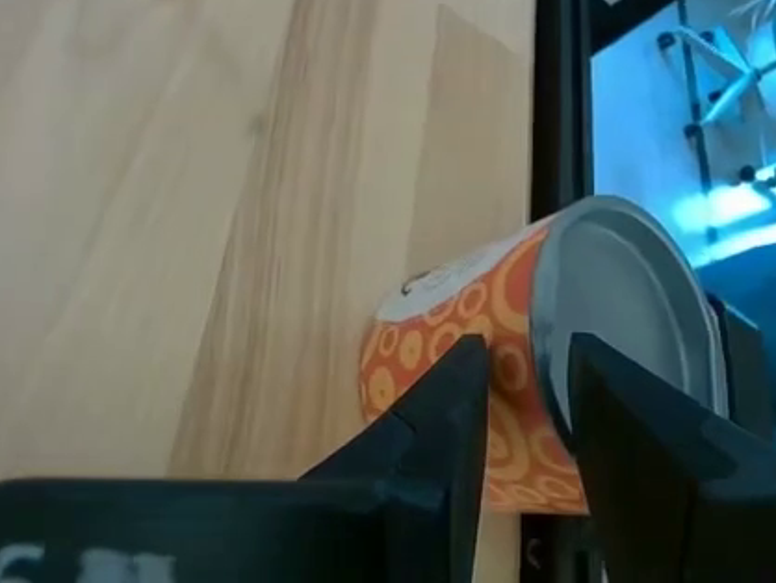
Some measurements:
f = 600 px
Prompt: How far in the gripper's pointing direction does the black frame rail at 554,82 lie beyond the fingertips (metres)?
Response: Approx. 0.139 m

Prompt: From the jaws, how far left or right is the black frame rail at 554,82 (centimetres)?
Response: 2.3 cm to the right

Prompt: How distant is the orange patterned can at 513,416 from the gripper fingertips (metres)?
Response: Approx. 0.010 m

